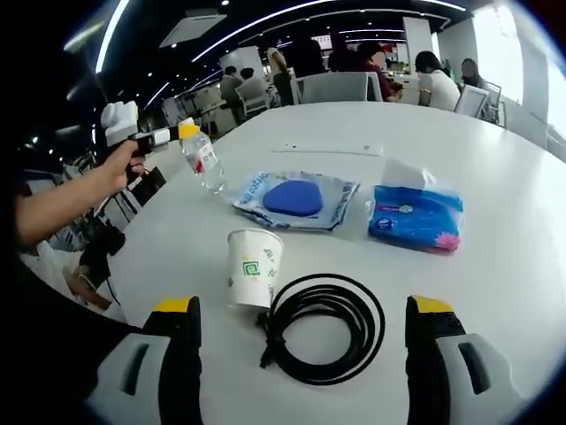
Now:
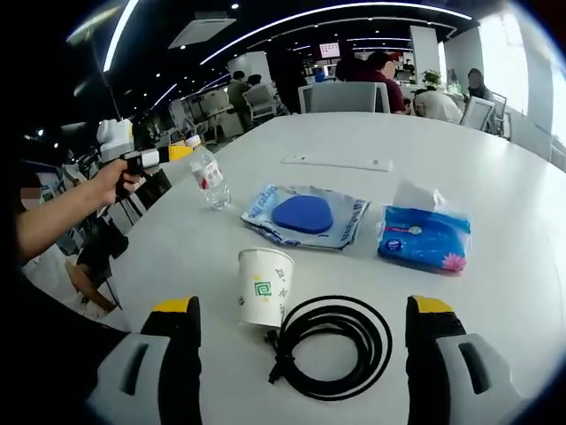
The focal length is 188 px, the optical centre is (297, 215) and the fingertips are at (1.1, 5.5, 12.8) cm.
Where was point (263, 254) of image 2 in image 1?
[251, 234]
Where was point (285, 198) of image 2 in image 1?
[275, 184]
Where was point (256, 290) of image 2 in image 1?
[244, 270]
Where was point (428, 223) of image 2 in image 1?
[419, 202]
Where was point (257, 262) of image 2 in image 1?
[246, 242]
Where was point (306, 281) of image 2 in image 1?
[296, 262]
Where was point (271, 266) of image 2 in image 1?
[259, 246]
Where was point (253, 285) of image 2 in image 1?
[241, 265]
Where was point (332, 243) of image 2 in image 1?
[322, 224]
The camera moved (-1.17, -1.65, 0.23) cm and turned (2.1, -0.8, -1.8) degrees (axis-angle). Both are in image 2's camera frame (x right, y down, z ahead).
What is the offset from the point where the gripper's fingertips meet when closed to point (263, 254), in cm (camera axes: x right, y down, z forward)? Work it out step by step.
Match in image 1: (251, 234)
Lens distortion: small
Without the rotation = (251, 234) rotated by (-2.1, 0.8, 1.8) degrees = (253, 239)
Shift in y = 239 - 254 = -15 px
Pixels from centre = 239 - 215 = 24 px
Depth = (focal length × move down - pixels from centre × move ahead) / shift = (188 × (-1.65) - 24 × 0.23) / (-15) = (-310.2 - 5.52) / (-15) = -315.72 / (-15) = 21.0 cm
Right of the camera ≈ -4.0 cm
Down from the camera ≈ 4.5 cm
Offset = (right, down, depth) - fingertips = (-4.0, 4.5, 21.0) - (1.1, 5.5, 12.8) = (-5.1, -1.0, 8.2) cm
Between the fingers? no
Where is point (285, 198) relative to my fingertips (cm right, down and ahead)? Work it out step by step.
Match in image 1: (275, 184)
Lens distortion: small
Without the rotation = (275, 184) rotated by (-2.1, 0.8, 1.8) degrees = (279, 190)
Shift in y = 190 - 198 = -8 px, too small to triangulate
Depth ≈ 36.8 cm
Right of the camera = (x - centre x) × depth / focal length = (285 - 297) × 36.8 / 188 = -2.3 cm
Down from the camera = (y - centre y) × depth / focal length = (198 - 215) × 36.8 / 188 = -3.3 cm
Offset = (right, down, depth) - fingertips = (-2.3, -3.3, 36.8) - (1.1, 5.5, 12.8) = (-3.4, -8.8, 24.0) cm
Between the fingers? no
